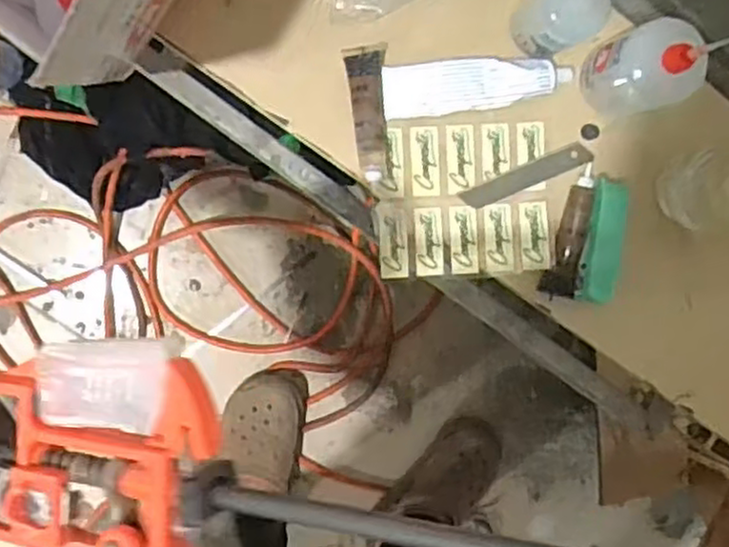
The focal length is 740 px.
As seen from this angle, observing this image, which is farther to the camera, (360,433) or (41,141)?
(360,433)

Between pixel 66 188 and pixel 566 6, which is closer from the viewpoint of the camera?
pixel 566 6

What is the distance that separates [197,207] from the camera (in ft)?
3.368

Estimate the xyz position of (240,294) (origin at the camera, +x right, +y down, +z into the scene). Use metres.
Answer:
(-0.175, 0.030, 1.046)

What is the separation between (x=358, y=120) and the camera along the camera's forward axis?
525 millimetres

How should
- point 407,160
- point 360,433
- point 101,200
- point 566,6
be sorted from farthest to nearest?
point 360,433 → point 101,200 → point 407,160 → point 566,6

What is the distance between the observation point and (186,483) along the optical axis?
9.38 inches

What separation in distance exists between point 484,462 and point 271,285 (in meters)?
0.396

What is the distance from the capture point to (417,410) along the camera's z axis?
3.578 ft

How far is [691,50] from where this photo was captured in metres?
0.435

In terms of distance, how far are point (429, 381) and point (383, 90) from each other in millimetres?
637

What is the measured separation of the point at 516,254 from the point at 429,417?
59.3 cm

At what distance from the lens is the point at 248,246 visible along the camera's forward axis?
40.92 inches

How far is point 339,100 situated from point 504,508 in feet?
2.632

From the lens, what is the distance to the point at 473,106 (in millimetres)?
522

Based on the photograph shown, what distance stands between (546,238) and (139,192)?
64.9 cm

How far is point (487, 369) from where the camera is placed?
1.101 metres

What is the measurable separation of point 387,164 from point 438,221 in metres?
0.056

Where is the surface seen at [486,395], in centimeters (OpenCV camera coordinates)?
(18.2, 18.3, 110.6)

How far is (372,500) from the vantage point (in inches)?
43.01

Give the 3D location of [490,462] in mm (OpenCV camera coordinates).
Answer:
(181, 272, 1065)

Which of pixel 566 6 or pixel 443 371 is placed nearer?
pixel 566 6

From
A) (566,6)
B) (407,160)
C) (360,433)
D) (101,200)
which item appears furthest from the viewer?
(360,433)
